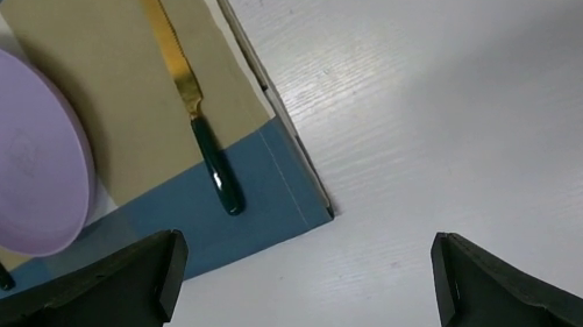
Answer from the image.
(1) Where's the plate located at (x=18, y=166) relative to the claw, left or right? Return JSON.
Solution: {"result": "left"}
(2) So is the knife located at (x=222, y=176) left of the fingers, or right of them? Return JSON.
Solution: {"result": "left"}
(3) Estimate depth: the plate located at (x=18, y=166). I need it in centimetres. Return JSON.
Solution: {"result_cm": 43}
